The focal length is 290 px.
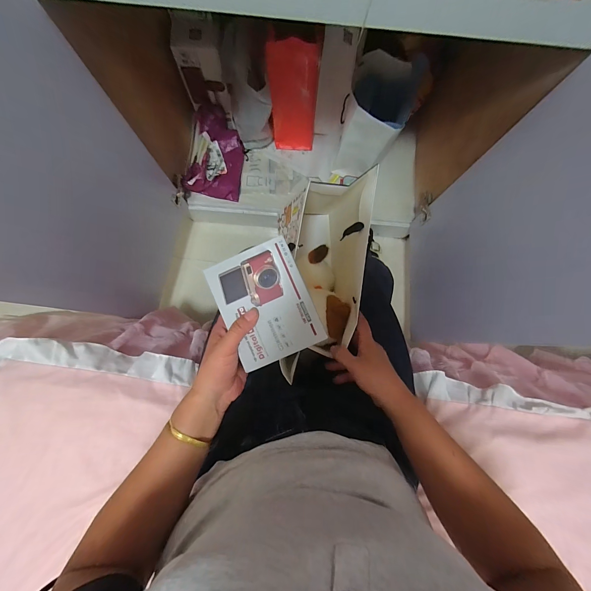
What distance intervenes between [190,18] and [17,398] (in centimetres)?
88.6

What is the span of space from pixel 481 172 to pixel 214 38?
735mm

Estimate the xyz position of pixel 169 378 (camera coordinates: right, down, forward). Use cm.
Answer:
(-22.9, 15.0, 51.7)

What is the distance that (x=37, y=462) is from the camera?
45.7 centimetres

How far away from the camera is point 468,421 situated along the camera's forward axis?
1.638 feet

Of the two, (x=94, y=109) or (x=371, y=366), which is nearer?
(x=371, y=366)

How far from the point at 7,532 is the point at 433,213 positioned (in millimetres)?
1082

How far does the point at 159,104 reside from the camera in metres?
0.705

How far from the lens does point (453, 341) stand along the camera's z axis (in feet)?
2.732

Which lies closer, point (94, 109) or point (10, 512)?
point (10, 512)

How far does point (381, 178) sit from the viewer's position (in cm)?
95.9

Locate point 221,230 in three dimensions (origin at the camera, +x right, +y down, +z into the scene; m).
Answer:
(-0.283, -0.246, 1.086)

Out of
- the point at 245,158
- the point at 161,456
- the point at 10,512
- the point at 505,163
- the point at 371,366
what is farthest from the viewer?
the point at 245,158

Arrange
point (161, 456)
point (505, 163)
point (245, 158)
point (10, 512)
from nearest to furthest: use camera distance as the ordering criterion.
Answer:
1. point (161, 456)
2. point (10, 512)
3. point (505, 163)
4. point (245, 158)

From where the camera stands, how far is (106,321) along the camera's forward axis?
65.9 centimetres

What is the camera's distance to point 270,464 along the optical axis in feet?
0.988

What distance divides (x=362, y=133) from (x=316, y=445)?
0.777m

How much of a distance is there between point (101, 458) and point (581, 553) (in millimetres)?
782

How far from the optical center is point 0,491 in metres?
0.442

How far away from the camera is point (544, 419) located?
0.514m

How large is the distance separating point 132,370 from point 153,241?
0.400 metres

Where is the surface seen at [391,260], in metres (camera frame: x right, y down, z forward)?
(0.354, -0.128, 1.060)

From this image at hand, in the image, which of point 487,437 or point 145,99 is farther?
point 145,99
